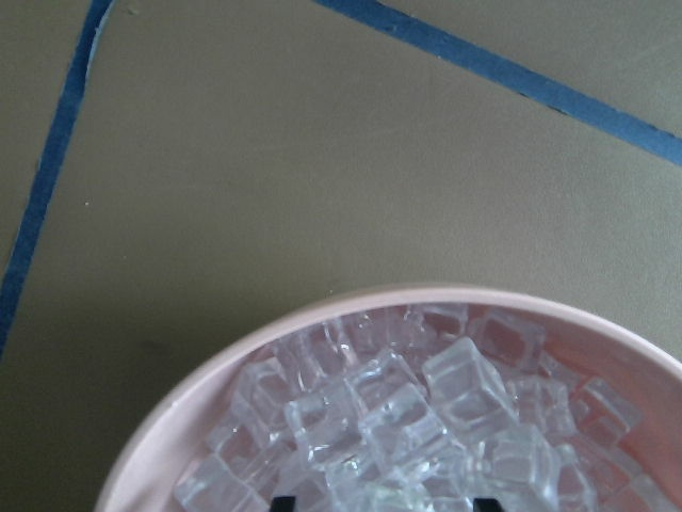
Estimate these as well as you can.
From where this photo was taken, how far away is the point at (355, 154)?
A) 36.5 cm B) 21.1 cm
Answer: B)
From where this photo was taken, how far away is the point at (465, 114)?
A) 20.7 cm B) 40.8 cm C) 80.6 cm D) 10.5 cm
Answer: A)
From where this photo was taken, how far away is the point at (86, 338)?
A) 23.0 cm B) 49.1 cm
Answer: A)
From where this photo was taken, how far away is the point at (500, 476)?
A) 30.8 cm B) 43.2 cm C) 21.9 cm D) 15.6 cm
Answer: D)
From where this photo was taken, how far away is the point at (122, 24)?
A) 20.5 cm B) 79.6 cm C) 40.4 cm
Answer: A)
